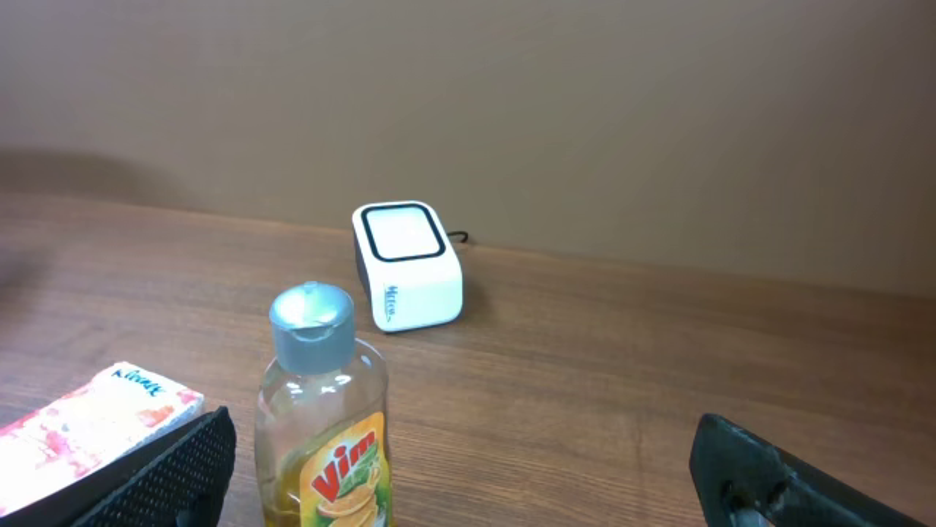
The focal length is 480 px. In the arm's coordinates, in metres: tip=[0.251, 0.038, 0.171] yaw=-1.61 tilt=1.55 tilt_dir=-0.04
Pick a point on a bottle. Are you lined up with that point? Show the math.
Bottle: at (319, 432)
Where the gripper would land if lowered vertically: below the image
Gap right in the image ≈ -0.053 m
Gap up in the image ≈ 0.069 m
Image right, in the arm's axes = (cos(yaw), sin(yaw)) = (cos(-1.61), sin(-1.61)) = (-0.039, -0.999)
Image up, in the arm's axes = (-sin(yaw), cos(yaw)) = (0.999, -0.039)
Move = gap right · image right + gap up · image up = -0.053 · (-0.039, -0.999) + 0.069 · (0.999, -0.039) = (0.071, 0.050) m
Goal = tip + move = (0.251, 0.038) + (0.071, 0.050) = (0.322, 0.088) m
Distance to move = √(0.071² + 0.050²) = 0.087 m
Lined up (within 0.02 m)? 0.087 ≥ 0.02, so no
